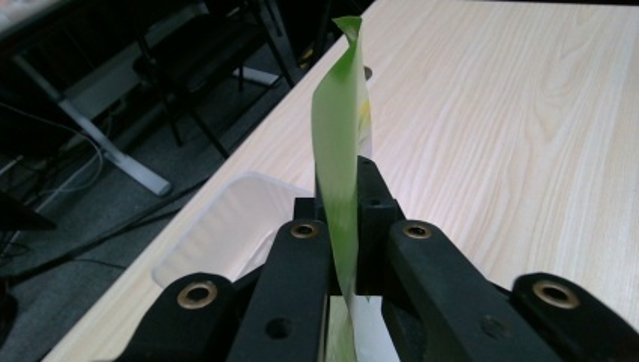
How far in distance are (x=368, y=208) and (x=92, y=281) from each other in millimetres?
1463

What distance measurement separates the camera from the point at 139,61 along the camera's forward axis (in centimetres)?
125.2

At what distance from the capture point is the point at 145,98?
6.275ft

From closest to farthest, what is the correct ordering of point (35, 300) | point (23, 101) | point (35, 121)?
point (35, 300) → point (23, 101) → point (35, 121)

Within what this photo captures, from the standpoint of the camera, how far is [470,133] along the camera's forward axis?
39.0cm

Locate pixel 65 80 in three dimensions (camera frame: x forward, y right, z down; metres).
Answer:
(1.368, -1.068, -0.421)

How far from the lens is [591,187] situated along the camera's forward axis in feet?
1.036

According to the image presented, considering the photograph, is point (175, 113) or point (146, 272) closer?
point (146, 272)

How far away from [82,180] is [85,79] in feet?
1.686

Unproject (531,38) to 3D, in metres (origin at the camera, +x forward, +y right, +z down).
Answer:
(0.475, 0.313, -0.208)

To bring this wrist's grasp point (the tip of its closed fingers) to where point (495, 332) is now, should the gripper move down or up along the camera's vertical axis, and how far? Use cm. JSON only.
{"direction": "down", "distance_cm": 1.7}

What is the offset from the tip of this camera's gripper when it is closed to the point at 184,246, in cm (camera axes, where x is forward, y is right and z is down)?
(17.5, -12.9, 5.2)

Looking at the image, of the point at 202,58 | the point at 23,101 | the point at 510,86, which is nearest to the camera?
the point at 510,86

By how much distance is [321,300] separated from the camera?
0.185 ft

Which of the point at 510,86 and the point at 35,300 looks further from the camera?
the point at 35,300

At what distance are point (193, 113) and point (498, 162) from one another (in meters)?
1.049

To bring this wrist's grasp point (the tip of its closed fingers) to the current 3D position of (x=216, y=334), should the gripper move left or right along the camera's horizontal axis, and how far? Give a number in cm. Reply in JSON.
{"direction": "left", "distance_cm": 2.7}

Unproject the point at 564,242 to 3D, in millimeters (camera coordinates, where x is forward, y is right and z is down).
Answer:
(291, 222, 56)

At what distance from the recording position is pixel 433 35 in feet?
1.749

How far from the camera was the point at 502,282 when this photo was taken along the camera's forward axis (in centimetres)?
28.3

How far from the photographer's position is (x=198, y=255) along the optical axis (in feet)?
0.993

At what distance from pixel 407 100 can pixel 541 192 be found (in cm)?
20.3

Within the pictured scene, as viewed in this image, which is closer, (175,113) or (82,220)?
(82,220)

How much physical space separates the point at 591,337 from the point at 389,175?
334mm

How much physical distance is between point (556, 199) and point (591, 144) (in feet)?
0.284

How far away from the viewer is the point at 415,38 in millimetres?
539

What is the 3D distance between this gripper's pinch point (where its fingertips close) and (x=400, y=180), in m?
0.274
